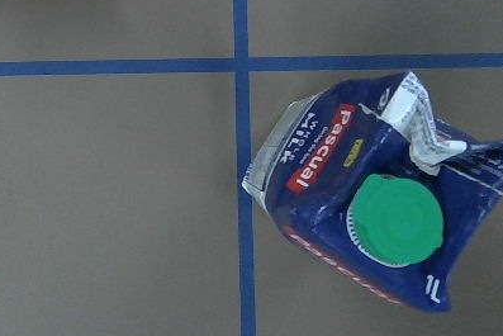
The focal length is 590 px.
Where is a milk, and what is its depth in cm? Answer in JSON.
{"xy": [389, 203], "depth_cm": 21.6}
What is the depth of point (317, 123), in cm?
28.6
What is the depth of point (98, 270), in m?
0.409
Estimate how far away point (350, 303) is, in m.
0.400
